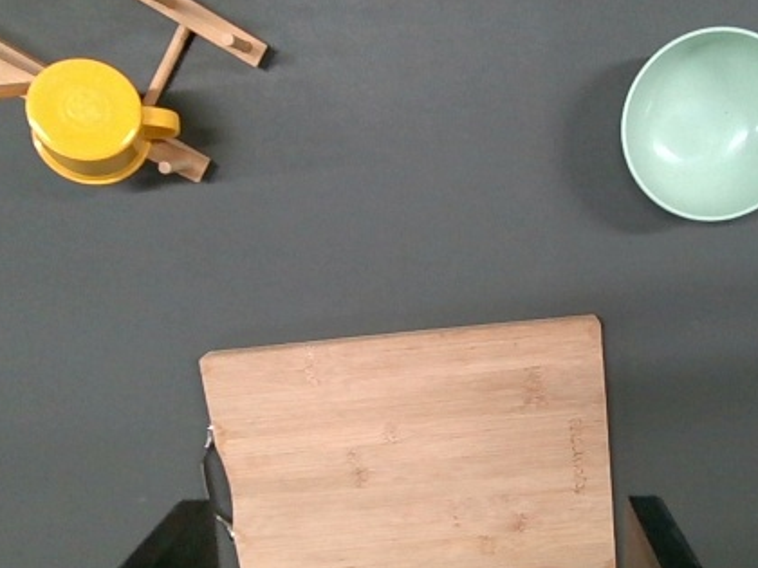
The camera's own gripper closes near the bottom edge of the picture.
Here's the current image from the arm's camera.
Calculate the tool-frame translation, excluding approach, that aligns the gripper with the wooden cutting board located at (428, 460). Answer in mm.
It's 23 millimeters to the left and 129 millimeters down.
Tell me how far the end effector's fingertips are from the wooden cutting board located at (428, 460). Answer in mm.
437 millimeters away.
